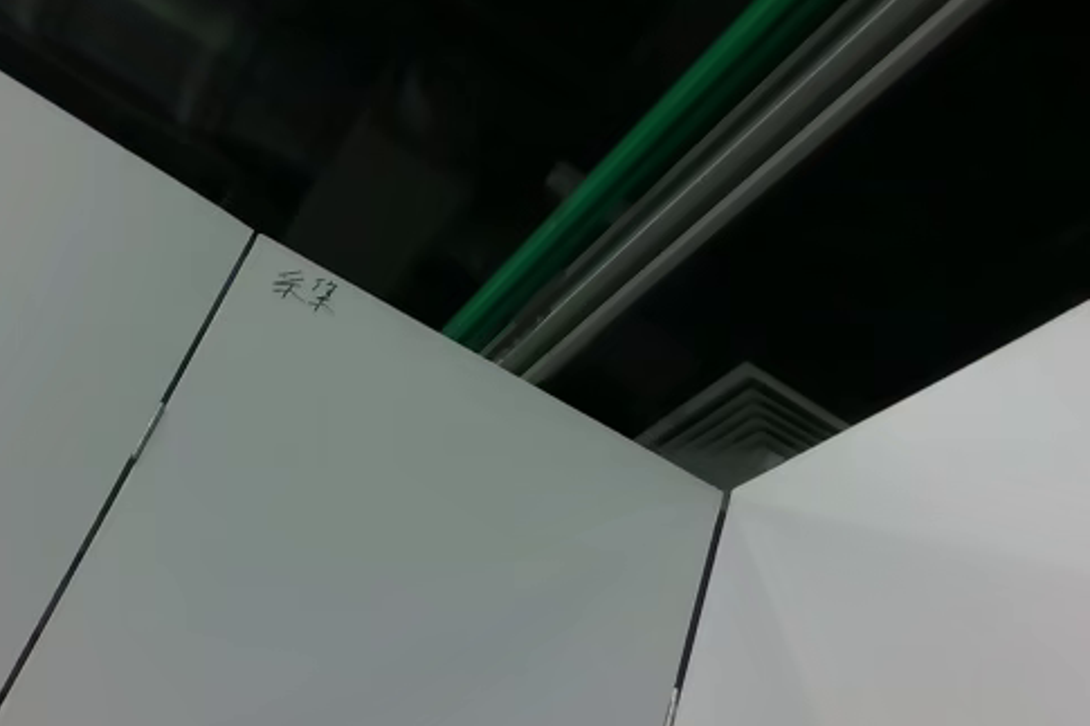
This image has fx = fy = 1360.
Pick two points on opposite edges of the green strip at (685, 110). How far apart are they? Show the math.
Actual size ≈ 8.8 cm
Edges: (667, 92), (705, 131)
Size in the image = √((705 − 667)² + (131 − 92)²) = 54 px
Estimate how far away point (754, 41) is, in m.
2.07
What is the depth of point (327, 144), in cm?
273.2
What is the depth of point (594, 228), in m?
2.48
